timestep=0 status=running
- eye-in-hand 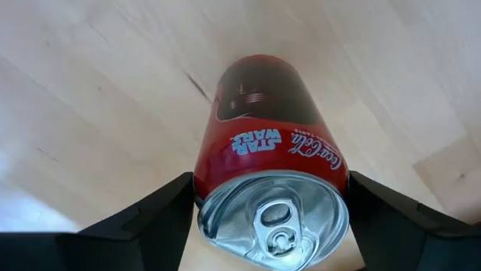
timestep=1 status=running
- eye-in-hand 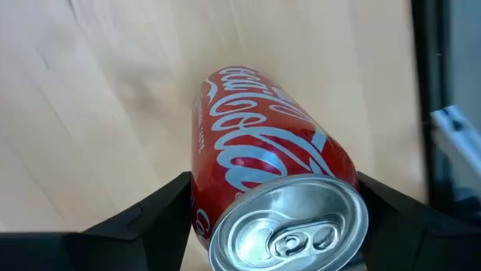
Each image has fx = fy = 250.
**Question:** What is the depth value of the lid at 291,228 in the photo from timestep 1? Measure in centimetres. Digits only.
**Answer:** 7.8

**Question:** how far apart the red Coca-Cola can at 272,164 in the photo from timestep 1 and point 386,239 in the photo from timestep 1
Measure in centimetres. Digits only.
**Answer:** 4.2

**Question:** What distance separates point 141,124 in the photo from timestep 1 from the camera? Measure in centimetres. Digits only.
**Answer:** 20.4

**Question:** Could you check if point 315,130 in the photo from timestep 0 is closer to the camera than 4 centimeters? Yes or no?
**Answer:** No

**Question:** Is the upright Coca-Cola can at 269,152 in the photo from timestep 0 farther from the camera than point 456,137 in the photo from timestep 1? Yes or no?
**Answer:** No

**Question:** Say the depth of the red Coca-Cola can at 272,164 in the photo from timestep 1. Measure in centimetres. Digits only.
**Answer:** 7.3

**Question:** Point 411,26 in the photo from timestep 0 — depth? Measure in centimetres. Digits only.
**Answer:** 17.2

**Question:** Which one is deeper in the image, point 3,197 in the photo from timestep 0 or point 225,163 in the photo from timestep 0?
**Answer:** point 3,197 in the photo from timestep 0

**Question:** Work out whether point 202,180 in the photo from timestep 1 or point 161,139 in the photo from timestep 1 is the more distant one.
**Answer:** point 161,139 in the photo from timestep 1

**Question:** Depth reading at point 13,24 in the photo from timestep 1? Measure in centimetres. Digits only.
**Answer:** 17.1

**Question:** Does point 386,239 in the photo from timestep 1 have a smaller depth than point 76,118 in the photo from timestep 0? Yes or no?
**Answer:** Yes

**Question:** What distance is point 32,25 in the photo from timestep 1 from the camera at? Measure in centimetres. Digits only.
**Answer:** 17.2

